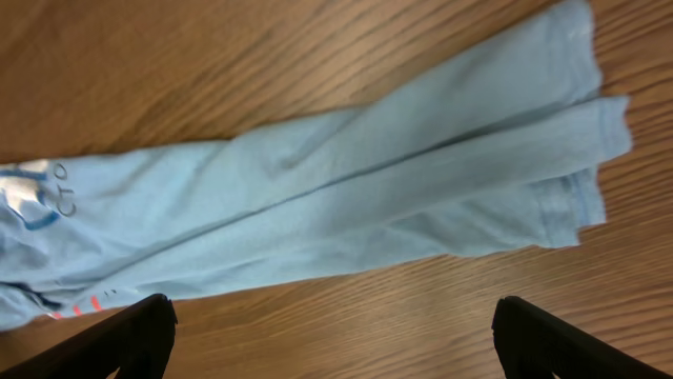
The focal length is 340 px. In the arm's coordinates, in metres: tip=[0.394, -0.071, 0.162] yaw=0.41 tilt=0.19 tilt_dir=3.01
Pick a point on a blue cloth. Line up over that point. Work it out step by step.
Blue cloth: at (445, 170)
Spot straight below the gripper: (371, 161)
Gap right in the image ~ 0.053 m
Gap up in the image ~ -0.003 m
Image right, in the arm's axes = (cos(yaw), sin(yaw)) = (cos(0.41), sin(0.41)) = (0.917, 0.399)
Image up, in the arm's axes = (-sin(yaw), cos(yaw)) = (-0.399, 0.917)
Move = gap right * image right + gap up * image up = 0.053 * (0.917, 0.399) + (-0.003) * (-0.399, 0.917) = (0.050, 0.018) m
Target = tip + move = (0.394, -0.071) + (0.050, 0.018) = (0.444, -0.053) m
Distance to move = sqrt(0.050**2 + 0.018**2) = 0.053 m
Lined up before the move (within 0.02 m)? 0.053 >= 0.02, so no
